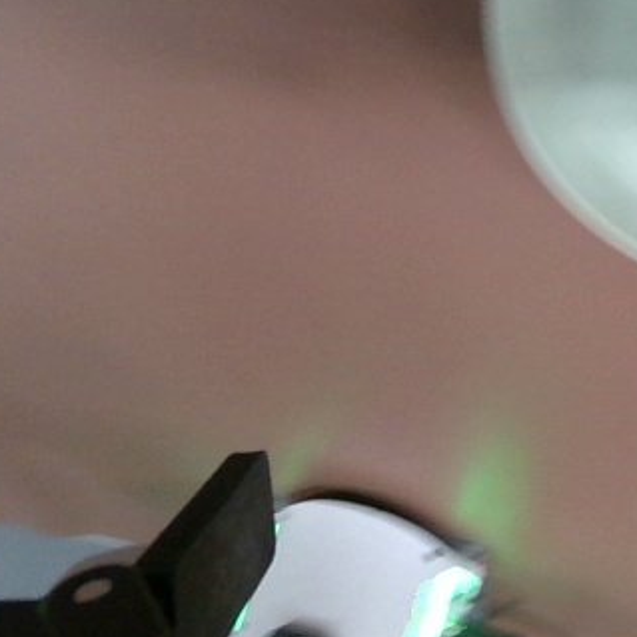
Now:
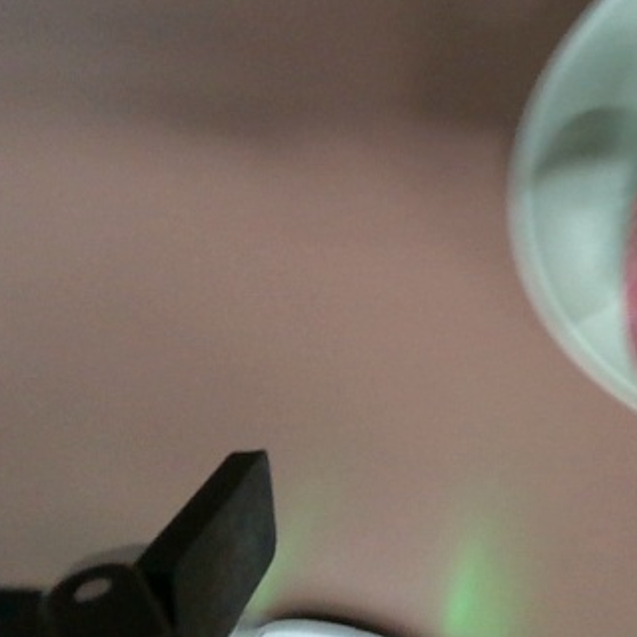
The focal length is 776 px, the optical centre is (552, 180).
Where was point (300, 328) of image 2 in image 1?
[308, 190]
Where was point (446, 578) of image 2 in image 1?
[453, 451]
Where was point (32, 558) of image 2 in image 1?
[86, 442]
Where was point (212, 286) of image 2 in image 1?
[230, 150]
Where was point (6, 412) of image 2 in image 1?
[57, 290]
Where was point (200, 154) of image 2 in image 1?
[213, 16]
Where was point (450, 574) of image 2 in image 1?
[457, 447]
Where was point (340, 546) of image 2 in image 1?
[356, 420]
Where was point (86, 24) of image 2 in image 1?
out of view
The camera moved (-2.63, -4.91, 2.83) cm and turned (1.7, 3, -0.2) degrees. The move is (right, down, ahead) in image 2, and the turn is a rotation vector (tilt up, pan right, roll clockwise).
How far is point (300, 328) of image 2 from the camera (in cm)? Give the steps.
In image 1: (308, 190)
Lens distortion: small
With the camera's turn undone = (308, 190) rotated by (-1.7, -3, 0.2) degrees = (262, 212)
Disparity in y = 212 − 328 = -116 px
Pixels from centre = 212 − 180 = 32 px
Depth = (focal length × move down − pixels from centre × move ahead) / disparity = (776 × (-4.91) − 32 × 2.83) / (-116) = (-3810.16 − 90.56) / (-116) = -3900.72 / (-116) = 33.6 cm
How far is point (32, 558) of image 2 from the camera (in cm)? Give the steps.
In image 1: (86, 442)
Lens distortion: too large to triangulate
Depth ≈ 55.6 cm
